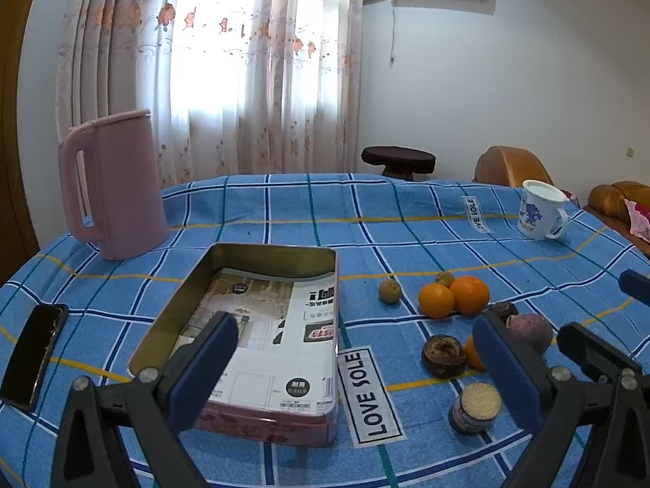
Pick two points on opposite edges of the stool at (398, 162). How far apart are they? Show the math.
Real size ≈ 58.9 cm
Endpoints: (361, 157), (435, 168)
Apparent size = √((435 - 361)² + (168 - 157)²) = 75 px
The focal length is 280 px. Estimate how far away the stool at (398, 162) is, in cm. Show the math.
Depth = focal length · real size / apparent size = 280 · 58.9 / 75 = 219.9 cm
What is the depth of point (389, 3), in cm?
200.8
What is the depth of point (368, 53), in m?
2.281
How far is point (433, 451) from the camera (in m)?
0.146
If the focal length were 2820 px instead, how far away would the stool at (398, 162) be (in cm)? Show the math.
Depth = focal length · real size / apparent size = 2820 · 58.9 / 75 = 2214.6 cm
